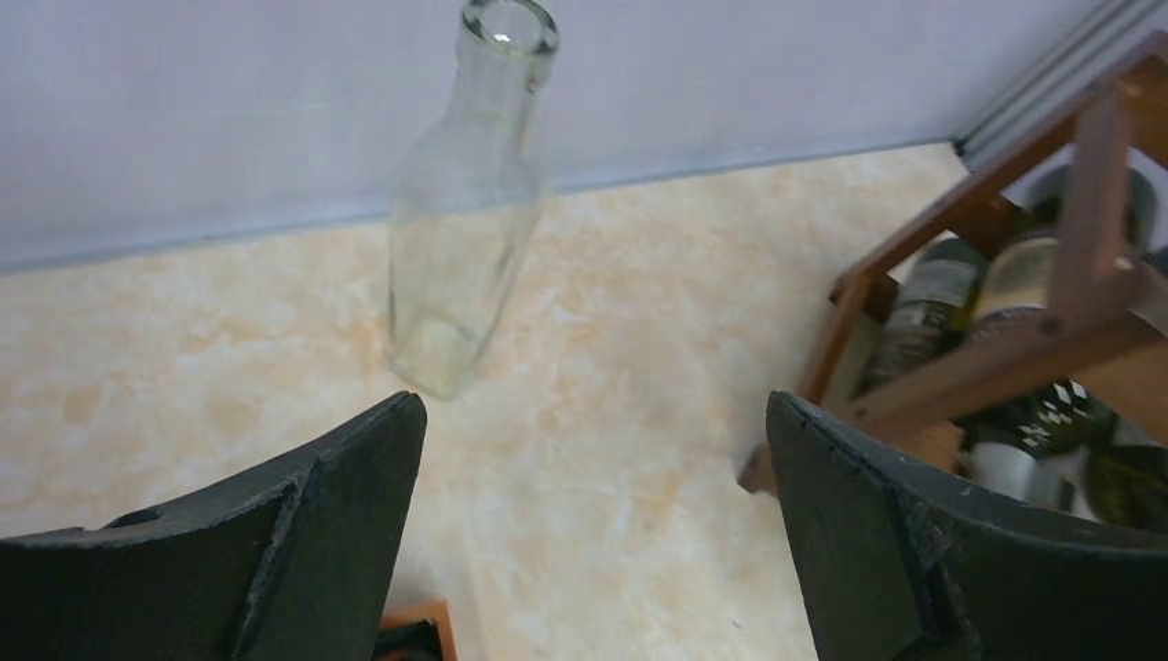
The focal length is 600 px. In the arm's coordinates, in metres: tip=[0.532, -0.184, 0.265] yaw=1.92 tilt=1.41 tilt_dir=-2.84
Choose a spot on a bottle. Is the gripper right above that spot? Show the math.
Bottle: pixel (473, 186)
Spot straight below the gripper: (487, 562)
Offset right in the image ≈ -0.037 m
Offset up in the image ≈ 0.099 m
Image right, in the arm's axes = (cos(yaw), sin(yaw)) = (cos(1.92), sin(1.92)) = (-0.342, 0.940)
Image up, in the arm's axes = (-sin(yaw), cos(yaw)) = (-0.940, -0.342)
Move = offset right * image right + offset up * image up = -0.037 * (-0.342, 0.940) + 0.099 * (-0.940, -0.342) = (-0.080, -0.069) m
New position = tip + move = (0.532, -0.184) + (-0.080, -0.069) = (0.452, -0.253) m
Length of the move = sqrt((-0.080)^2 + (-0.069)^2) = 0.106 m
Lined up (within 0.02 m)? 0.106 >= 0.02, so no
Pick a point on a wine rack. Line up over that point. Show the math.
Wine rack: pixel (1092, 340)
Spot straight below the gripper: (487, 562)
Offset right in the image ≈ 0.186 m
Offset up in the image ≈ 0.046 m
Image right, in the arm's axes = (cos(yaw), sin(yaw)) = (cos(1.92), sin(1.92)) = (-0.342, 0.940)
Image up, in the arm's axes = (-sin(yaw), cos(yaw)) = (-0.940, -0.342)
Move = offset right * image right + offset up * image up = 0.186 * (-0.342, 0.940) + 0.046 * (-0.940, -0.342) = (-0.107, 0.159) m
New position = tip + move = (0.532, -0.184) + (-0.107, 0.159) = (0.425, -0.025) m
Length of the move = sqrt((-0.107)^2 + 0.159^2) = 0.192 m
Lined up already (within 0.02 m)? 0.192 >= 0.02, so no
